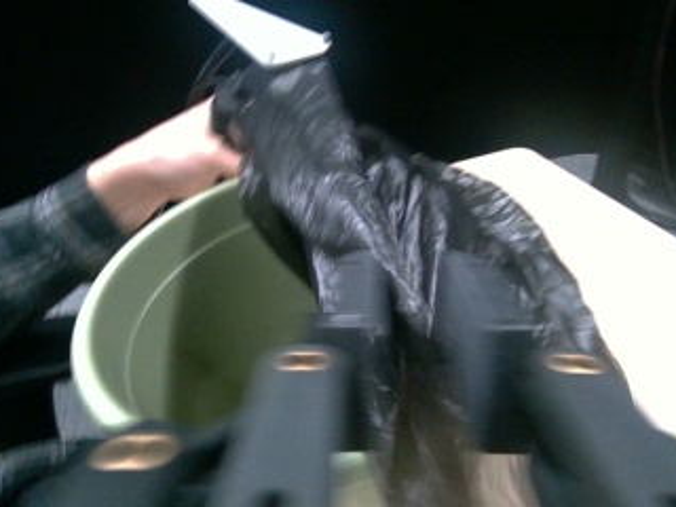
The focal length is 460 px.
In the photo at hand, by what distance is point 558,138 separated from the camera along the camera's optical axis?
5.189 feet

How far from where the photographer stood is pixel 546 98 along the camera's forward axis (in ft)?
4.853

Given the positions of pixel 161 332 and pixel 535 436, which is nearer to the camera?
pixel 535 436

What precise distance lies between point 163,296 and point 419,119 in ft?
4.100

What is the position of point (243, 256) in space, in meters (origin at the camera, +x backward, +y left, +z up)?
(-0.311, 0.062, -0.002)

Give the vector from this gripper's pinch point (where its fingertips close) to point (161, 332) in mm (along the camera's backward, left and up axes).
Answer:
(-150, 113, -38)

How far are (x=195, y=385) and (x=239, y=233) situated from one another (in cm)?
9.8

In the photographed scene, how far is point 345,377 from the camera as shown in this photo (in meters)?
0.069

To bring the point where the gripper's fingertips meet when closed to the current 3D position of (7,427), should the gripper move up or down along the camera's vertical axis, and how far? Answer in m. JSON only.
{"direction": "down", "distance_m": 0.176}

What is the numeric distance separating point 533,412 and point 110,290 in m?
0.216

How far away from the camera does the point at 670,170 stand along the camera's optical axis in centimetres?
144.8

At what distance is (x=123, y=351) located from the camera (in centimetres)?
22.5

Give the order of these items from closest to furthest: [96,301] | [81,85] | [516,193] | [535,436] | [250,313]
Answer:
[535,436] → [96,301] → [250,313] → [516,193] → [81,85]

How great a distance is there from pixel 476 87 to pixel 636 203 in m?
0.709

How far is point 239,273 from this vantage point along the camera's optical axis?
0.312 meters

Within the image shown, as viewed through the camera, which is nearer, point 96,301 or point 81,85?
point 96,301

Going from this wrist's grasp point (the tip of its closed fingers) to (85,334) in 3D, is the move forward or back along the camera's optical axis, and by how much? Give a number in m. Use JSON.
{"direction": "forward", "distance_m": 0.089}

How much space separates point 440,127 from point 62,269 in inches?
48.66

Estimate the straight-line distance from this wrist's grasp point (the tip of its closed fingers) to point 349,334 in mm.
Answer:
40

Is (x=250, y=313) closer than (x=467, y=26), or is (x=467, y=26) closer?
(x=250, y=313)

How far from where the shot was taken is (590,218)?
1.760 ft

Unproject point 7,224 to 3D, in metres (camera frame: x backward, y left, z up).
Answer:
(-0.389, 0.269, 0.023)

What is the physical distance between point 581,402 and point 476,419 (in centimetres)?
1.8

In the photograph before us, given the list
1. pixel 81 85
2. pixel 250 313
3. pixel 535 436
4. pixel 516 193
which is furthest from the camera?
pixel 81 85

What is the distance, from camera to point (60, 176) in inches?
47.10

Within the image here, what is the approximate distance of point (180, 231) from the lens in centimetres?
27.9

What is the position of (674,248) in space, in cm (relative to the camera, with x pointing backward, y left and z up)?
(-47.7, -36.8, 0.6)
